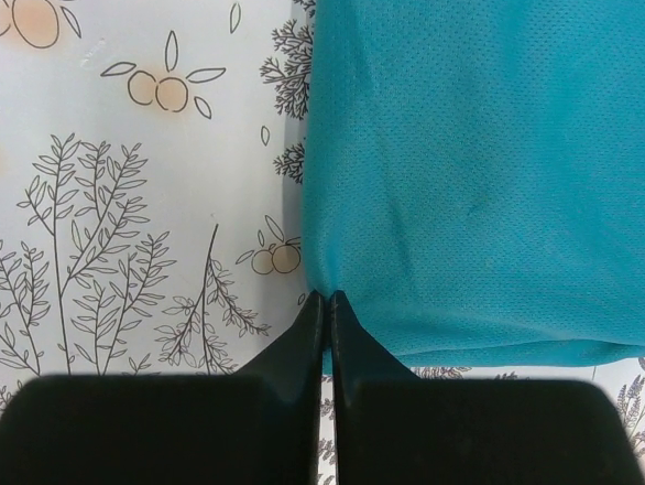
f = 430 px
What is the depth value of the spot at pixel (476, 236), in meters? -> Approximately 0.146 meters.
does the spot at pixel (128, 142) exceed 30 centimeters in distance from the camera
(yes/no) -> No.
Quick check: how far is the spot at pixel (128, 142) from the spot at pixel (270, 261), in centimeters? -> Approximately 5.6 centimeters.
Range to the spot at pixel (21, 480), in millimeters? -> Approximately 29 millimeters.
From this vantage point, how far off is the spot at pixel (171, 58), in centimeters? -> Approximately 12.1 centimeters.
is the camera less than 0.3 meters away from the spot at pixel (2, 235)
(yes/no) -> Yes.
